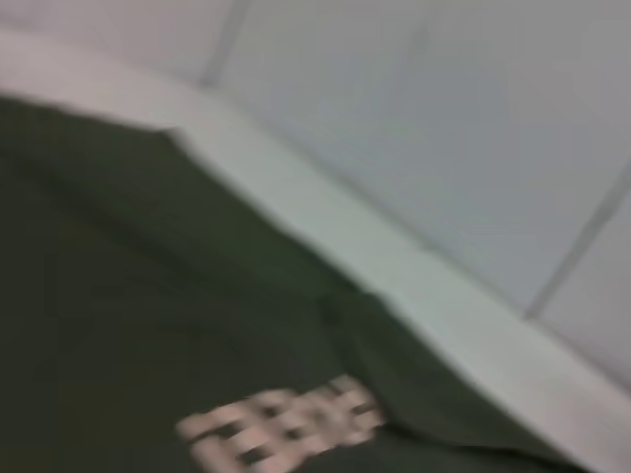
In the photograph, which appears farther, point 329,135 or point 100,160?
point 329,135

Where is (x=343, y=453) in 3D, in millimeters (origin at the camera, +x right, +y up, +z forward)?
(17, -133, 376)

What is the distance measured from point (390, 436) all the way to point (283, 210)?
0.39 meters

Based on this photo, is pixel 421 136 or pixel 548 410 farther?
pixel 421 136

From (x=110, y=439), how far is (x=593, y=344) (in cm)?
73.0

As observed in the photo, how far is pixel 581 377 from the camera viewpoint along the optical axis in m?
0.76

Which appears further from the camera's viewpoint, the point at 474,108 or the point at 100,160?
the point at 474,108

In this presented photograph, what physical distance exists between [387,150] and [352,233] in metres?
0.27

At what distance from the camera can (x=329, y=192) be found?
3.149 feet

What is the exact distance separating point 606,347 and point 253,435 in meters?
0.65

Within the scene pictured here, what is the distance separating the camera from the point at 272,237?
2.141ft

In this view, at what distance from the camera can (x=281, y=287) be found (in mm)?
549

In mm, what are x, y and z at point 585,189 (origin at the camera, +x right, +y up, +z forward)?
(370, 65, 853)

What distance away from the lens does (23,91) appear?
2.221 ft

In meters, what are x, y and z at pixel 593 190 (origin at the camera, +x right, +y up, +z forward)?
(0.378, 0.063, 0.847)

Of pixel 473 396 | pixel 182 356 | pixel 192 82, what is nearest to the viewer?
pixel 182 356

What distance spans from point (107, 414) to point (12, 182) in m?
0.26

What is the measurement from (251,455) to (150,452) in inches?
2.34

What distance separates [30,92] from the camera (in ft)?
2.25

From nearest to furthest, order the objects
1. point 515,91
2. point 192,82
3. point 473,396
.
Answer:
1. point 473,396
2. point 515,91
3. point 192,82

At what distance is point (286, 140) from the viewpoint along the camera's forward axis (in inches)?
45.24

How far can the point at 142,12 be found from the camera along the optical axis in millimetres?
1022

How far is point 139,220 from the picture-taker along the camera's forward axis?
0.53 m
